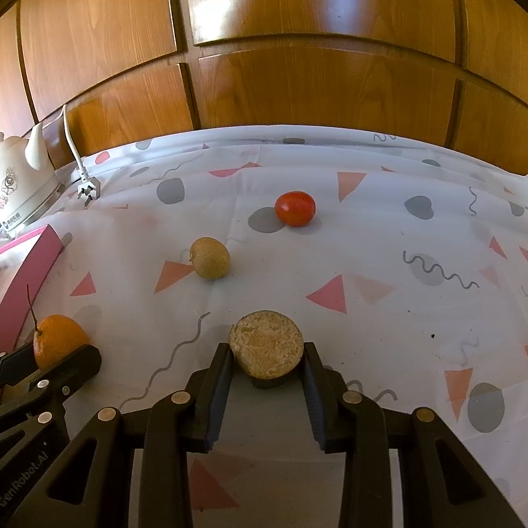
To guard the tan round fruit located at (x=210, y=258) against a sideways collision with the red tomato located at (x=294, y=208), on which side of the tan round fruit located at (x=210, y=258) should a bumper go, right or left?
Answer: Right
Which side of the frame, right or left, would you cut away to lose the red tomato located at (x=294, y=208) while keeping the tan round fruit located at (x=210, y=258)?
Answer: Right
